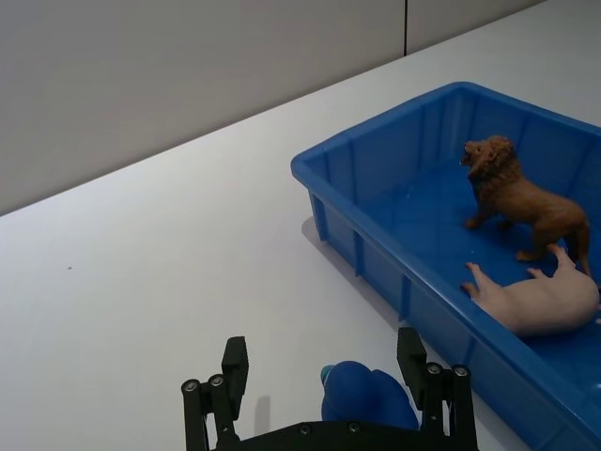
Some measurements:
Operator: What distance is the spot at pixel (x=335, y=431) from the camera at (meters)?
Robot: The spot at pixel (x=335, y=431) sits about 0.120 meters away.
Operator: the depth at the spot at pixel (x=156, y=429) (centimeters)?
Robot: 20.7 centimeters from the camera.
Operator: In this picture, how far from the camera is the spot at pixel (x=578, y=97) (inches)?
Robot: About 15.8 inches from the camera.
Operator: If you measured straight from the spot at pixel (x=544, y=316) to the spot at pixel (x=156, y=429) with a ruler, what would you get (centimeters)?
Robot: Straight line: 21.9 centimeters.
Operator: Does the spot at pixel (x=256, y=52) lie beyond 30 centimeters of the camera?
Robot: Yep
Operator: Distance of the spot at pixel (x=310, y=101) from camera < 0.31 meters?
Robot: Nope
